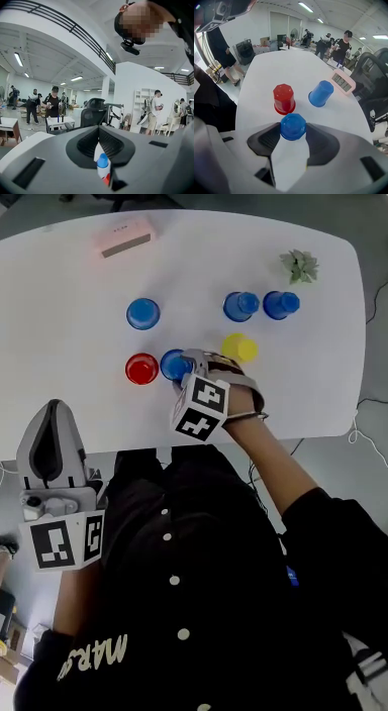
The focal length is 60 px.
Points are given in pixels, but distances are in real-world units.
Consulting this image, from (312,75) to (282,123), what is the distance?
0.922 feet

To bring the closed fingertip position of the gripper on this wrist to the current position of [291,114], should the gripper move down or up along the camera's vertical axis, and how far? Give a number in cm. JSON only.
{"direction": "up", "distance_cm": 1.9}

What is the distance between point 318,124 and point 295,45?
5.06m

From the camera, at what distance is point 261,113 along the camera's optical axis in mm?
174

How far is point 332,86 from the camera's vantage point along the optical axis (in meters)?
0.14

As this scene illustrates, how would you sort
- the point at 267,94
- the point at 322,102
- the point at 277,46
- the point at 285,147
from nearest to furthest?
1. the point at 285,147
2. the point at 322,102
3. the point at 267,94
4. the point at 277,46

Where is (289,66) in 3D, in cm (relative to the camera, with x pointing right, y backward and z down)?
(-0.9, -31.2, -17.8)

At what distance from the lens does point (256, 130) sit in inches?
5.74

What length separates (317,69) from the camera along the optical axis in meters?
0.32

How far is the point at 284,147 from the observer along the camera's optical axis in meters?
0.13

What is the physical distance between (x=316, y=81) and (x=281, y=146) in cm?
28.8

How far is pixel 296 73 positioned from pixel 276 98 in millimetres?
214

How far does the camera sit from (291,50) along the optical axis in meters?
0.48

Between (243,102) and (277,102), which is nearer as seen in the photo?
(277,102)

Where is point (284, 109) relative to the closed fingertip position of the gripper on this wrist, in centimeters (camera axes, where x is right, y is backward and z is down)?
(-1.5, -4.3, -1.7)

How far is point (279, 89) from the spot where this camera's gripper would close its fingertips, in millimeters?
72

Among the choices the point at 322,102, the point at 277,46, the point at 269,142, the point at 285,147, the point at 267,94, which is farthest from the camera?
the point at 277,46

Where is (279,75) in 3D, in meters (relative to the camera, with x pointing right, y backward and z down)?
(-0.059, -0.268, -0.105)

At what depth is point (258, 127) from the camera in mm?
151

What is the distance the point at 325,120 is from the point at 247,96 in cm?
30.5

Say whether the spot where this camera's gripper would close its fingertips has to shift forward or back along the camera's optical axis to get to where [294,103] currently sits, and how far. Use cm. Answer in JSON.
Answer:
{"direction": "forward", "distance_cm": 7.2}

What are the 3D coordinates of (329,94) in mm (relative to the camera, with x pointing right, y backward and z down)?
(108, -143, -7)

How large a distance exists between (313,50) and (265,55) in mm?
3450

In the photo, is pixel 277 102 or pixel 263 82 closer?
pixel 277 102

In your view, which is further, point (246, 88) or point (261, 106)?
point (246, 88)

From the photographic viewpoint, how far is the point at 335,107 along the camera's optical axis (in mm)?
193

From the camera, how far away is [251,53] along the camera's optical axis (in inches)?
64.15
